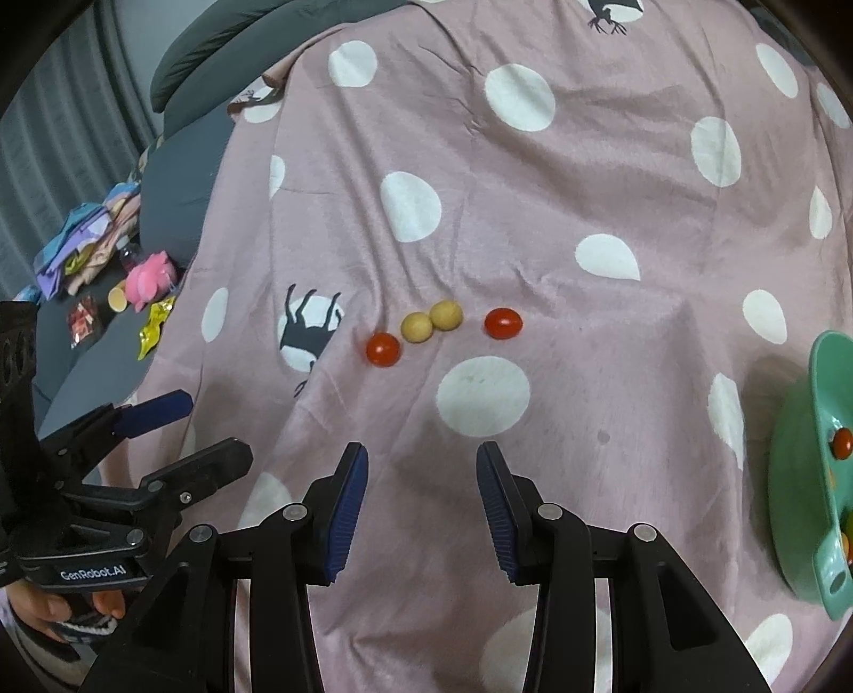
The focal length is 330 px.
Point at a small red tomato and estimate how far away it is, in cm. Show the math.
Location: (505, 323)
Endpoints: (484, 323), (522, 323)
Size in the image = 522 - 484 = 38 px
Physical size ≈ 3.1 cm
Distance from the camera = focal length · physical size / size in the image = 330 · 3.1 / 38 = 26.9 cm
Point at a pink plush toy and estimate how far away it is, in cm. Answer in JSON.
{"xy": [149, 280], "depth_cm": 47.6}
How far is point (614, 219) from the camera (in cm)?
25.5
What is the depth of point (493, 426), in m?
0.217
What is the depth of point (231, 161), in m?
0.338
